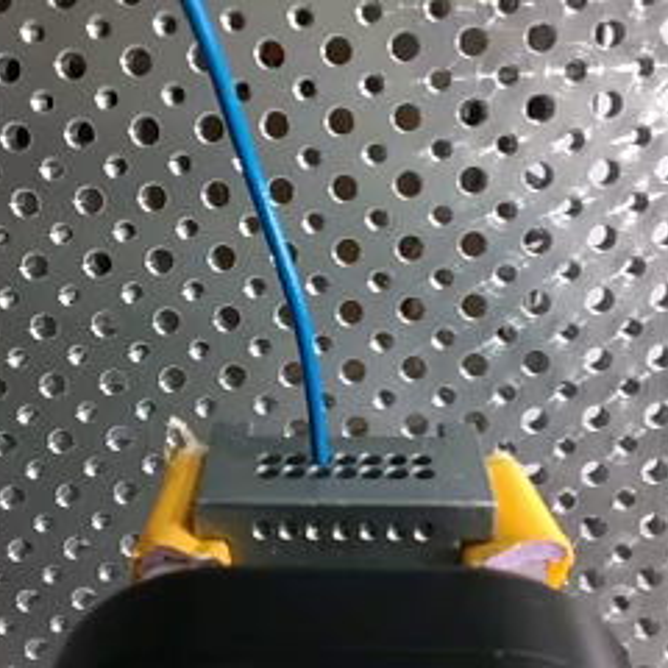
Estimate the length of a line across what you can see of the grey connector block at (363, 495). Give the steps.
Real size ~ 4.4 cm
Opposite edges: (199, 494), (491, 497)
Size in the image = sqrt((491 - 199)**2 + (497 - 494)**2) = 292 px
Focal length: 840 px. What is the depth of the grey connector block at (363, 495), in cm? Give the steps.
Distance = focal length * real size / size in the image = 840 * 4.4 / 292 = 12.7 cm
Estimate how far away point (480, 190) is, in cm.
26.4
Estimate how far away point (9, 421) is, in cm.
28.4
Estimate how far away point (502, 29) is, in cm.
24.9
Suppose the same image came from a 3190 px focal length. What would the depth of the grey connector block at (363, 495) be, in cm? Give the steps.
Distance = focal length * real size / size in the image = 3190 * 4.4 / 292 = 48.1 cm
